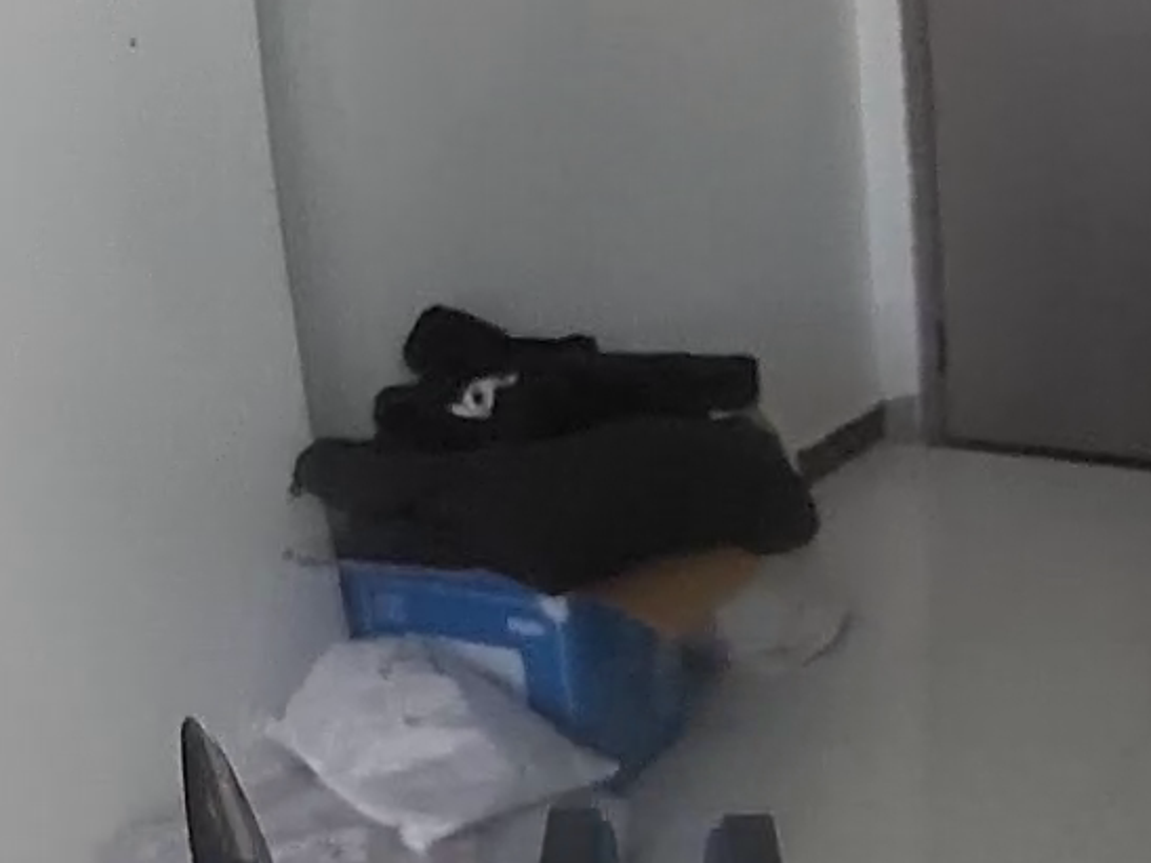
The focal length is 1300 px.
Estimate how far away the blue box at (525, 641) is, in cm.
145.9
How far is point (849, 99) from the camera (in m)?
2.256
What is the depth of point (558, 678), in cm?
126.9
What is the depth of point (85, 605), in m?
1.106
